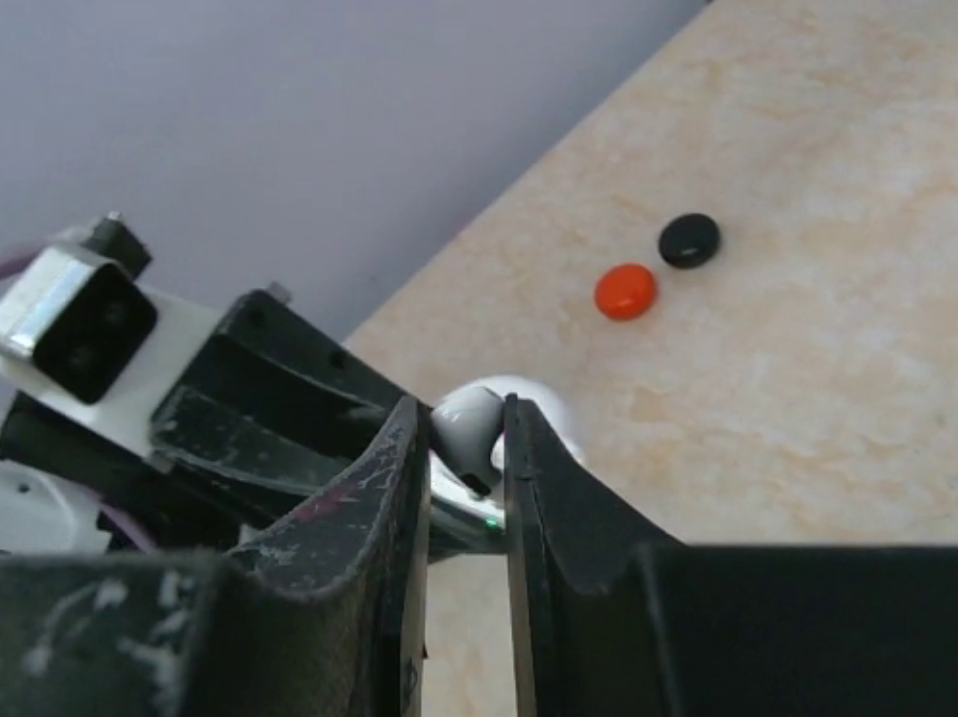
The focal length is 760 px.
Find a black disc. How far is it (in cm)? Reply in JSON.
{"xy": [691, 241], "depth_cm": 57.7}
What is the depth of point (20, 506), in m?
0.329
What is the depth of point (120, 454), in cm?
30.5
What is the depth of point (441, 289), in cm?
73.4
